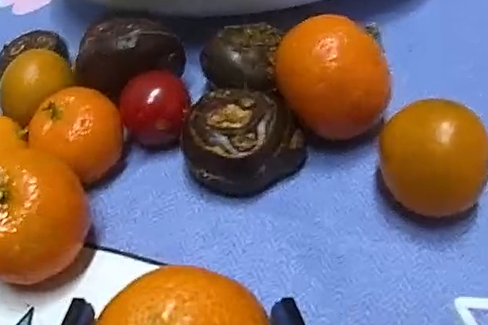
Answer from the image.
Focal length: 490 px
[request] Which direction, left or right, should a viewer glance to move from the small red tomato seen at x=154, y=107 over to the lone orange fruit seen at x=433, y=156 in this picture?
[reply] right
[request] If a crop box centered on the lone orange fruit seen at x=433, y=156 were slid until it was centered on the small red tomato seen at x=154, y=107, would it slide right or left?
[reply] left
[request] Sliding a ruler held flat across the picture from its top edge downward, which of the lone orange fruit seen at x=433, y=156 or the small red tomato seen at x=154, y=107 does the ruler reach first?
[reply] the small red tomato
